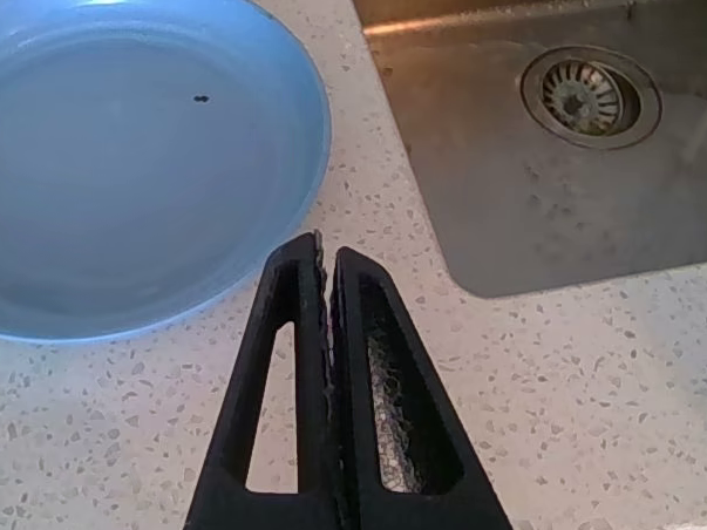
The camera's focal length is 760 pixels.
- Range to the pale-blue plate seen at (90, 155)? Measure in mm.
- Roughly 334 millimeters.
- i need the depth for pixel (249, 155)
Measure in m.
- Looks like 0.339 meters.
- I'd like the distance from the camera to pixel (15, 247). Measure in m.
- Pixel (15, 247) sits about 0.303 meters away.
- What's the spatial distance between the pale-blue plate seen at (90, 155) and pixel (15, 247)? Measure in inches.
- About 2.2 inches, straight-line.
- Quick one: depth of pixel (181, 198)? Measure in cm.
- Depth: 32.7 centimeters.
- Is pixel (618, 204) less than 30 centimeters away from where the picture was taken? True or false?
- false
